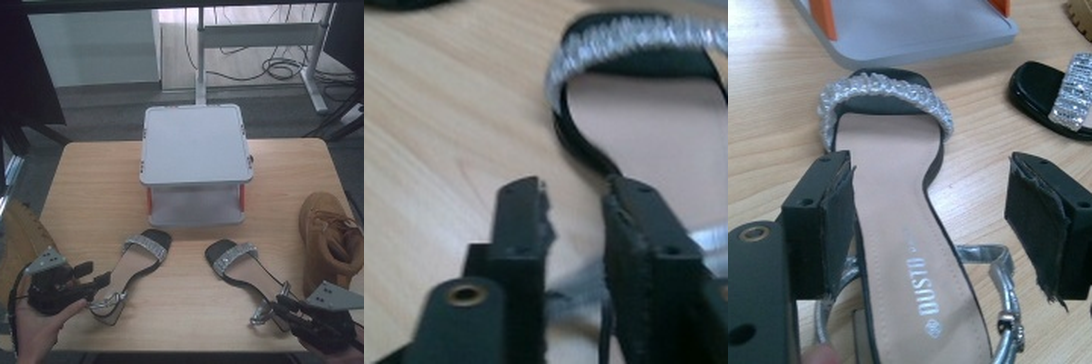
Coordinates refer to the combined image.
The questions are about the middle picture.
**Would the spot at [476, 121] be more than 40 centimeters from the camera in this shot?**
No.

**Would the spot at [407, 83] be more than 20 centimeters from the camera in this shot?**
Yes.

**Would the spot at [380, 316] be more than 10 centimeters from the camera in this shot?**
Yes.

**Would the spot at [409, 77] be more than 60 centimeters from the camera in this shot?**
No.

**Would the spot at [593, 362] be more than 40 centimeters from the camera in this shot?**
No.

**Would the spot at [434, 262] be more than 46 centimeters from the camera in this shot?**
No.

